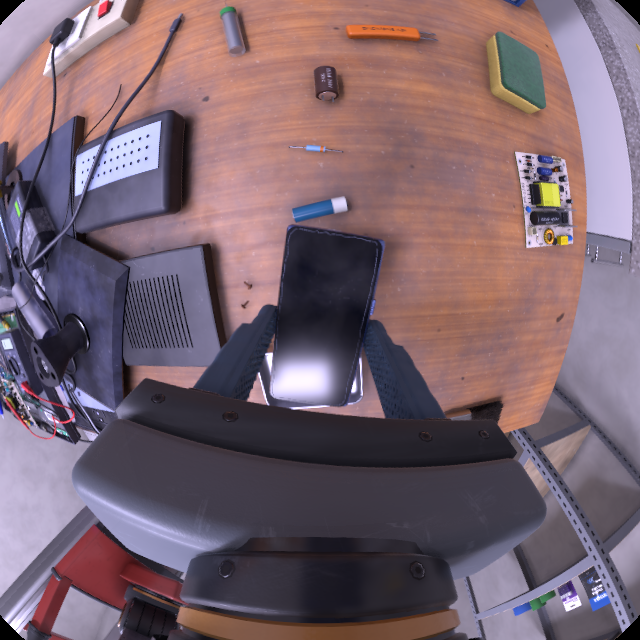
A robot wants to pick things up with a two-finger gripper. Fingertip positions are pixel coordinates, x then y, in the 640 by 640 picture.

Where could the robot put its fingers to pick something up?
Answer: [[315, 190], [325, 228]]

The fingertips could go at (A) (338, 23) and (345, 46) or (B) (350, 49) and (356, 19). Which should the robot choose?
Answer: B

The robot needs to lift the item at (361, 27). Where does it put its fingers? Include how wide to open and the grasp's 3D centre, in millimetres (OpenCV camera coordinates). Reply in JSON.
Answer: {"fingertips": [[385, 23], [394, 46]], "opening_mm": 39, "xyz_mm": [74, -302, 151]}

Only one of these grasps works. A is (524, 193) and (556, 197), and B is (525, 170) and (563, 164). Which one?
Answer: A

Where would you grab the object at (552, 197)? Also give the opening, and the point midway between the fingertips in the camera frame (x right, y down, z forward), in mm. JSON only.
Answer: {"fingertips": [[516, 189], [558, 182]], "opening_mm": 85, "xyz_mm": [256, -157, 201]}

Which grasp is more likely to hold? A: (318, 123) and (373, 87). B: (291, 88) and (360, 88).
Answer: B

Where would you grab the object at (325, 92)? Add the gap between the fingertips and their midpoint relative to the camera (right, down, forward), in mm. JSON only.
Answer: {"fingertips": [[302, 89], [348, 88]], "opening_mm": 44, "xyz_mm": [6, -219, 180]}

